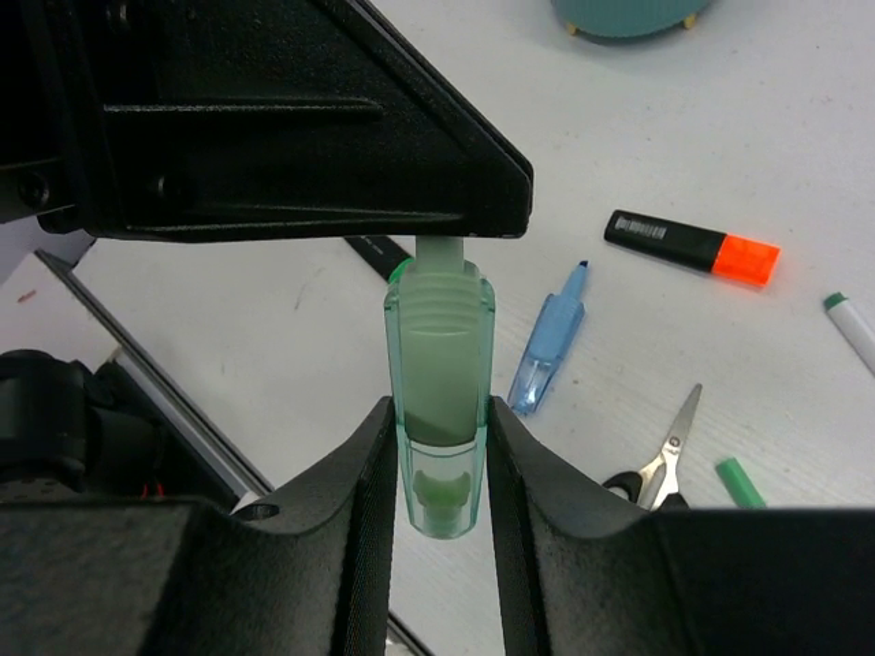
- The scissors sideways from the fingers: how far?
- right: 11.2 cm
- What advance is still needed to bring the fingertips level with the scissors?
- 5.3 cm
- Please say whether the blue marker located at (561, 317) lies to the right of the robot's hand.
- yes
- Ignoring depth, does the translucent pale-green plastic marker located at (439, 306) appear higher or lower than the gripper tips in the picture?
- higher
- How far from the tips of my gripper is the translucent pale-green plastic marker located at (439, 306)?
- 3.6 cm
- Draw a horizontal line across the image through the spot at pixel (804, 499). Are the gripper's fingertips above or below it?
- above
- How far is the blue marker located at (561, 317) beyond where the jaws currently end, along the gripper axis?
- 15.3 cm
